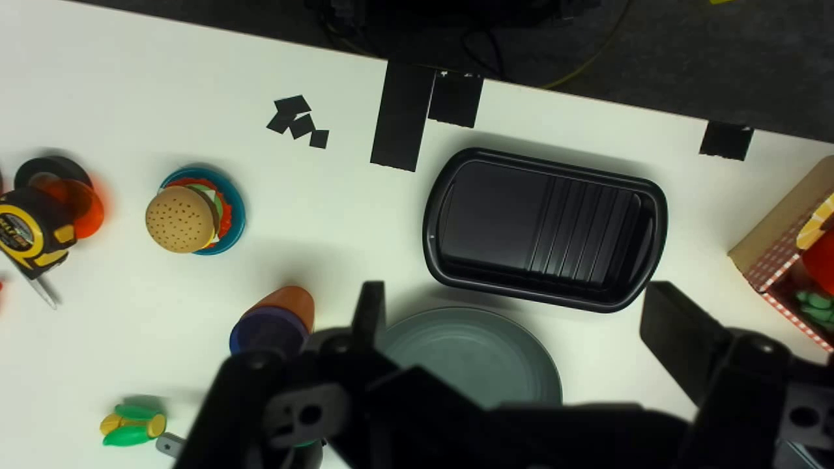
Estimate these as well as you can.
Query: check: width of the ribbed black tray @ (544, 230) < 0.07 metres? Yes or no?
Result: no
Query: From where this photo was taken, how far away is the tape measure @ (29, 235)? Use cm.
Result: 47.2 centimetres
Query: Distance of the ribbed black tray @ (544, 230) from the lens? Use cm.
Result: 53.1 centimetres
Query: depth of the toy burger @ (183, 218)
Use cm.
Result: 47.1 centimetres
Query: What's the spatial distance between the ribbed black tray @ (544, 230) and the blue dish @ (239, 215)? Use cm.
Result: 33.7 centimetres
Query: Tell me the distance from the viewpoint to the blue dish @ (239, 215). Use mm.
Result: 524 millimetres
